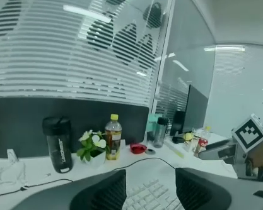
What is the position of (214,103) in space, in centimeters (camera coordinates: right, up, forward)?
(133.0, 8.6, 121.7)

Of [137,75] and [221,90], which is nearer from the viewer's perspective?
[137,75]

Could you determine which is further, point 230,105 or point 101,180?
point 230,105

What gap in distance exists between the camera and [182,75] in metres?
0.806

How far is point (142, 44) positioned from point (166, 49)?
7.80 inches

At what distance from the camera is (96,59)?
0.464m

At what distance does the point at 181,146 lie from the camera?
0.525 meters

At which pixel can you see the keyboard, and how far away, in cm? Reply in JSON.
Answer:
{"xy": [148, 208], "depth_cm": 15.5}

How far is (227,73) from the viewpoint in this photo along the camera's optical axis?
1073mm

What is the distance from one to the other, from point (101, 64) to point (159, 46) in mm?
432

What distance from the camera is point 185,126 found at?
63.1cm

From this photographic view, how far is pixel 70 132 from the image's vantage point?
294mm

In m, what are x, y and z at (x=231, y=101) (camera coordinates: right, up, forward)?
(1.492, 0.126, 0.985)

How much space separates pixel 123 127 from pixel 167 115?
0.446m

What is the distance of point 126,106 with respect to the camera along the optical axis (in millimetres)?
488

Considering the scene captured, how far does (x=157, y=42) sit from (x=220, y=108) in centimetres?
138.5

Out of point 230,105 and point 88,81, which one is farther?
point 230,105

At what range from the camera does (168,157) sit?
0.446m
